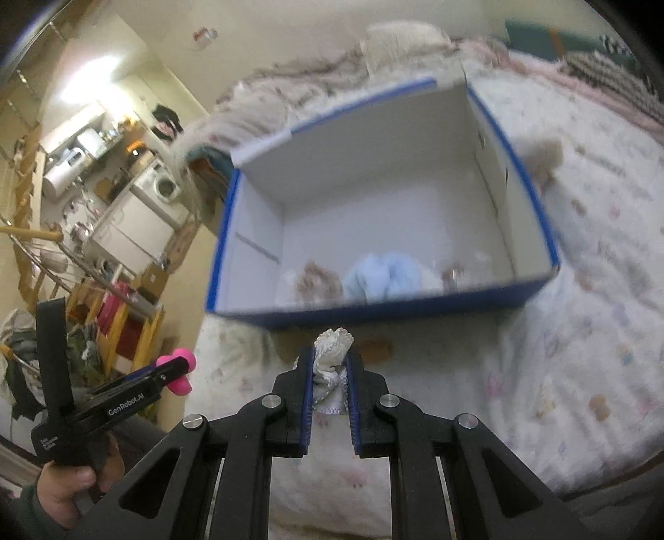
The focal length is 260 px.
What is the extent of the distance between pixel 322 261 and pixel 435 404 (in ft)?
0.763

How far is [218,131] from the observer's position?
0.552 metres

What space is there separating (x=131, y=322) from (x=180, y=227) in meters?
1.471

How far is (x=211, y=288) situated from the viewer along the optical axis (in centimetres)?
27.6

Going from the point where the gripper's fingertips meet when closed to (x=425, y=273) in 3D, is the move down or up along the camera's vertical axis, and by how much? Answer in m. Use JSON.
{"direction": "up", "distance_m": 0.051}

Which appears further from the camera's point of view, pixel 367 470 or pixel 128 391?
pixel 367 470

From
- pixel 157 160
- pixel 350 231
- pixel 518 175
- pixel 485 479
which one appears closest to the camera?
pixel 485 479

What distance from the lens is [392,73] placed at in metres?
0.703

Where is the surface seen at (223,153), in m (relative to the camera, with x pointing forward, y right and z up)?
(0.576, -0.287, 0.360)

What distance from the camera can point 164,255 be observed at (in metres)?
2.250

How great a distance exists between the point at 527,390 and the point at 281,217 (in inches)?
16.58

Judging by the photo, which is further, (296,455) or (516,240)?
(516,240)

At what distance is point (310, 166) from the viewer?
339 millimetres

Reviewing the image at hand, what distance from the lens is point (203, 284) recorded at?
153.7 centimetres

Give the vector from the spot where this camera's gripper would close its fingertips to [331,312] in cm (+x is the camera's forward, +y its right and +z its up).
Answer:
(9.0, 0.0, 1.5)

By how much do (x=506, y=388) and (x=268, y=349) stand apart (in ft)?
0.946

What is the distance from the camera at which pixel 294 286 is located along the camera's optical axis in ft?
1.001

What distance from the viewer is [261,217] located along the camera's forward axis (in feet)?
1.216

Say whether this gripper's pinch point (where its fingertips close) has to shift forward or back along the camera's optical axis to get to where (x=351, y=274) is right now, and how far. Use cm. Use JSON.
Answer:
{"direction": "forward", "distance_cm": 12.7}

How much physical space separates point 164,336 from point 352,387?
184.0 centimetres

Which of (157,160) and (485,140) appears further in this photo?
(157,160)

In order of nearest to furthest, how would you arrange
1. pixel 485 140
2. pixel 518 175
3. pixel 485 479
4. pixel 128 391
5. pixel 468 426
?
pixel 485 479
pixel 468 426
pixel 128 391
pixel 518 175
pixel 485 140

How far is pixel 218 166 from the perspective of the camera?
0.580 m

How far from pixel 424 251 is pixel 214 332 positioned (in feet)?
1.155

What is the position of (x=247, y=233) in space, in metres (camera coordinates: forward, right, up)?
(0.337, -0.115, 0.076)

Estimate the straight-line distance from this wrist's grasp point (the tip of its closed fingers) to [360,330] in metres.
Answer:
0.161

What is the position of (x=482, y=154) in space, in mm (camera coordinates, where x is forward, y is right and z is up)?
(249, 193, 169)
